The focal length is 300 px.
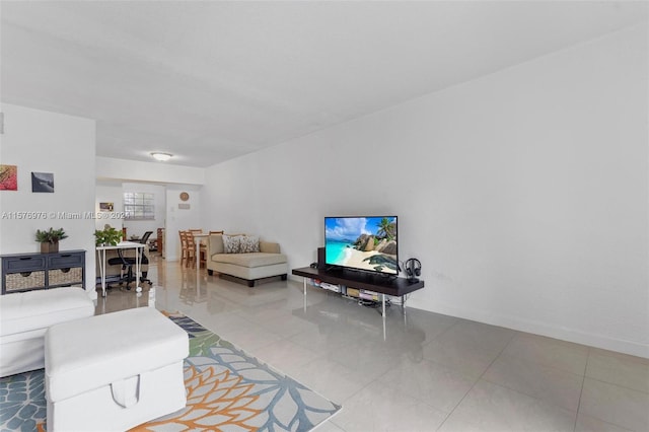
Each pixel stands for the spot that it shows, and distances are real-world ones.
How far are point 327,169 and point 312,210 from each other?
0.78 metres

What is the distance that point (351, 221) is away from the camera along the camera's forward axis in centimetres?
414

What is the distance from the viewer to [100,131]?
4.97 meters

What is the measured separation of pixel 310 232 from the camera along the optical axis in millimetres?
5359

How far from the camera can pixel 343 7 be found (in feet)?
7.09

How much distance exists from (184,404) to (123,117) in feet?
13.7

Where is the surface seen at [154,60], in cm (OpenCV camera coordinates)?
(-163, -149, 284)

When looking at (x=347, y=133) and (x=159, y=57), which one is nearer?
(x=159, y=57)

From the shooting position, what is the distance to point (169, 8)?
7.02 feet

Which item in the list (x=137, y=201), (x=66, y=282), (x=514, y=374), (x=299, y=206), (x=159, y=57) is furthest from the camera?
(x=137, y=201)

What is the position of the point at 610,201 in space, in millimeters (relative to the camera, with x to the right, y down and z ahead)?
(2493, -128, 2578)

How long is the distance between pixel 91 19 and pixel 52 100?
2.24 meters

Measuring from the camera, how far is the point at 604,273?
8.57ft

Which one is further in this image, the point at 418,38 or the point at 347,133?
the point at 347,133

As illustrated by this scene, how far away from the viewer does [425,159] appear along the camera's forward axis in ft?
12.4

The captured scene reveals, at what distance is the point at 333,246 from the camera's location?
4.39 meters

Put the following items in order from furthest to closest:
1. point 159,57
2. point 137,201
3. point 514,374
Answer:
point 137,201 → point 159,57 → point 514,374

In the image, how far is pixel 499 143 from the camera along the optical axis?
3.19 m

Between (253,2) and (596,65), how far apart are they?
9.82 ft

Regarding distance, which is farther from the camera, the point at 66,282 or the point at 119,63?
the point at 66,282

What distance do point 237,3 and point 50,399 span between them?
262 centimetres

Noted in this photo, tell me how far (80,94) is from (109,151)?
127 inches

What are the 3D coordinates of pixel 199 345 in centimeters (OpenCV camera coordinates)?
(-118, 122, 279)
